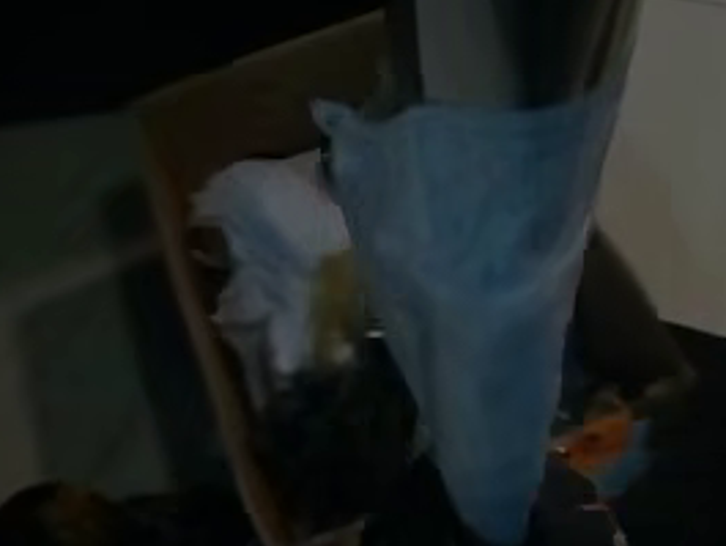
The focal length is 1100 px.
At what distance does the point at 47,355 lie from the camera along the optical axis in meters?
0.851

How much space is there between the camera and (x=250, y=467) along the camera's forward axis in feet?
2.142

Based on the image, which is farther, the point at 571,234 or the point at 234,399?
the point at 234,399

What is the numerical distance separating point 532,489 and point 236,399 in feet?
2.110

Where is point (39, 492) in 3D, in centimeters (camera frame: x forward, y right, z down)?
(70.3, -20.8, 14.2)

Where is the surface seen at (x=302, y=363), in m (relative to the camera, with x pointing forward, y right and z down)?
(0.716, -0.039, 0.060)

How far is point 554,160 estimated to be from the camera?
0.063 m

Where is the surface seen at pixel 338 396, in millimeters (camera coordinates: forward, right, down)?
(690, -15, 79)

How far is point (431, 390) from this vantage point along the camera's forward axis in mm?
71

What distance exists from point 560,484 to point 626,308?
59.6 centimetres

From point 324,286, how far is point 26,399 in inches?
10.47

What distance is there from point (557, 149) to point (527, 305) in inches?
0.40

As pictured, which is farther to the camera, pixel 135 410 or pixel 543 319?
pixel 135 410

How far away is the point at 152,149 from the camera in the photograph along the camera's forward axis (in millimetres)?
802

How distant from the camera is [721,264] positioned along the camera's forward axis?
32.87 inches

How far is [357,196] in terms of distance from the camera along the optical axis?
70 mm

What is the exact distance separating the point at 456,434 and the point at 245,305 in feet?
2.238

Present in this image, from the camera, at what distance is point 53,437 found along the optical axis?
2.649ft

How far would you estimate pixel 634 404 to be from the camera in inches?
23.86
